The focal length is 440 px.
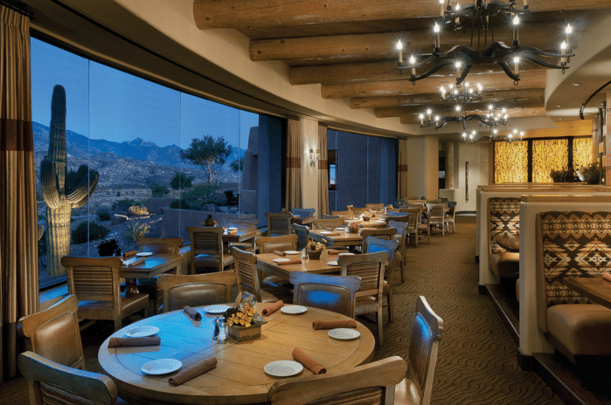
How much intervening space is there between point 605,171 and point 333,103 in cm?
614

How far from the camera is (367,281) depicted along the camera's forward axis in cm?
410

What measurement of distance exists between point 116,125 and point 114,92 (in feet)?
1.43

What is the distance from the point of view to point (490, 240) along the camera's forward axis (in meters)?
6.03

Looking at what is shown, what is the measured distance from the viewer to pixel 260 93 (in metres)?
7.91

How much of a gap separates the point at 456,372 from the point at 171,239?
11.2 feet

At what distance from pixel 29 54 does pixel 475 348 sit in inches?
188

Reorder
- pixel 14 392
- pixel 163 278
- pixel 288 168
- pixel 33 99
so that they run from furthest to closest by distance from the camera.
pixel 288 168
pixel 33 99
pixel 14 392
pixel 163 278

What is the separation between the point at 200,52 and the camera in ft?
18.0

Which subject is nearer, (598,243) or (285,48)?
(598,243)

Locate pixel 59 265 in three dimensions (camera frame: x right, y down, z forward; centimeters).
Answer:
(-275, 71, 522)

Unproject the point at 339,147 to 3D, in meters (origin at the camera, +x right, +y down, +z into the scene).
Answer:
(1.29, -2.02, 16.22)

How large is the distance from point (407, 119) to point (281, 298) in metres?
11.7

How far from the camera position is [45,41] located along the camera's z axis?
477 cm

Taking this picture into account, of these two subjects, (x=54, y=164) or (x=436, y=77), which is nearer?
(x=54, y=164)

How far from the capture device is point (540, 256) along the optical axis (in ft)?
11.2

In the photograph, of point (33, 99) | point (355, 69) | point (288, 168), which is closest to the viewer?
point (33, 99)

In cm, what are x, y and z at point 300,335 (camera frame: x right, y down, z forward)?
(-2, 69, 231)

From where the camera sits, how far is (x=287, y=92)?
8.45m

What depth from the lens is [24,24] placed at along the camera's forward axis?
391 cm

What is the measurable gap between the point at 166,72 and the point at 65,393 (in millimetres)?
5568

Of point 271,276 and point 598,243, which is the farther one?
point 271,276

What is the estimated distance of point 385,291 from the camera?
15.3ft
